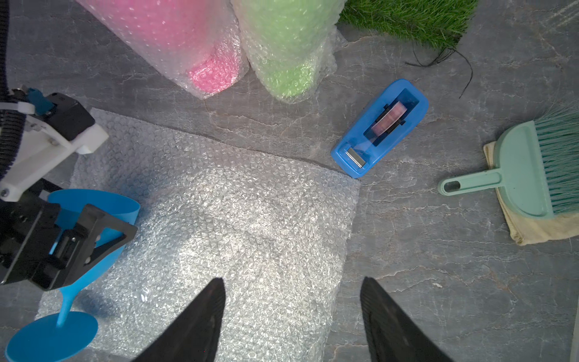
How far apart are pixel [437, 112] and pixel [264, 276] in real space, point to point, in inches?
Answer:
12.8 inches.
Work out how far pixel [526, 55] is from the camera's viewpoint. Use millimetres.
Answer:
284 millimetres.
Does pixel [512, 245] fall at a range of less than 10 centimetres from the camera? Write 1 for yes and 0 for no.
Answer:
0
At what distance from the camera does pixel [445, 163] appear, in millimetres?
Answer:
283 millimetres.
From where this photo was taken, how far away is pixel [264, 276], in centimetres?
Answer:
28.3 centimetres.
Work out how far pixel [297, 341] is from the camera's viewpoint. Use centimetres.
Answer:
27.9 centimetres.
